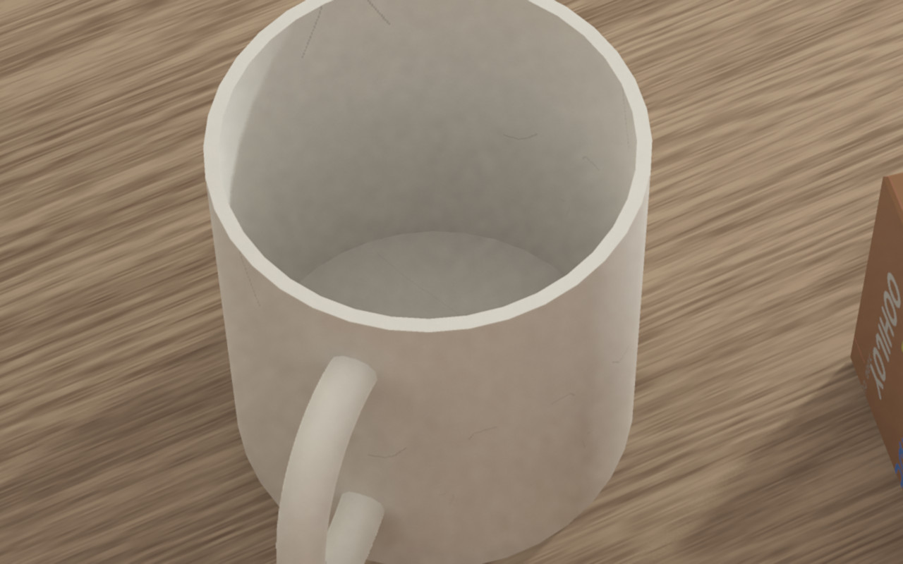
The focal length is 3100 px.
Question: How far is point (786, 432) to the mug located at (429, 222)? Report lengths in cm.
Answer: distance from point (786, 432) to the mug located at (429, 222) is roughly 9.6 cm

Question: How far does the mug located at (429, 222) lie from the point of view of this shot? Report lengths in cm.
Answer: The distance between the lens and the mug located at (429, 222) is 71.3 cm.

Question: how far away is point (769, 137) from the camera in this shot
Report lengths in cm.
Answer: In camera coordinates, point (769, 137) has a depth of 73.5 cm.

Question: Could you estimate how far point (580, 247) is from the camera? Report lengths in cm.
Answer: The distance from the camera to point (580, 247) comes out to 69.3 cm.

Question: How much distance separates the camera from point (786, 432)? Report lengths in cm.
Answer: Point (786, 432) is at a depth of 69.0 cm.

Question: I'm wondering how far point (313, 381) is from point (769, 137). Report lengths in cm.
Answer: Point (769, 137) and point (313, 381) sit about 16.4 cm from each other.

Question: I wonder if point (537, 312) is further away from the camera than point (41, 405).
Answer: no

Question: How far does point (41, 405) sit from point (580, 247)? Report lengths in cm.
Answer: As the crow flies, point (580, 247) to point (41, 405) is 12.6 cm.

